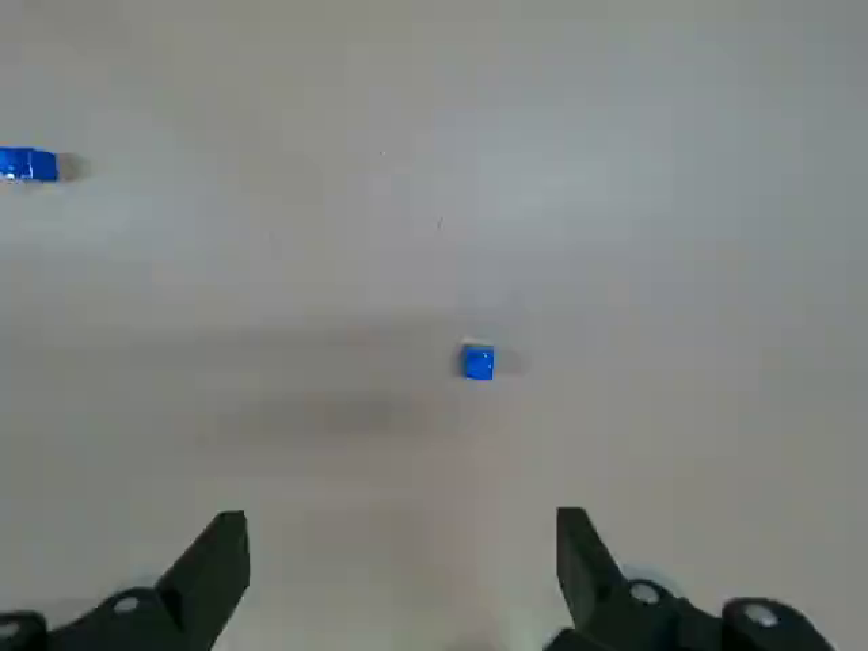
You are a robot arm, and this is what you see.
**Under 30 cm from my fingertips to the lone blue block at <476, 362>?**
No

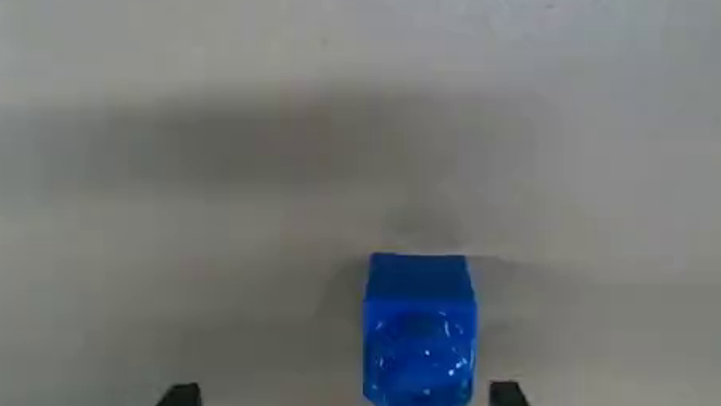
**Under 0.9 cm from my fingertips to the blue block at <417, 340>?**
No

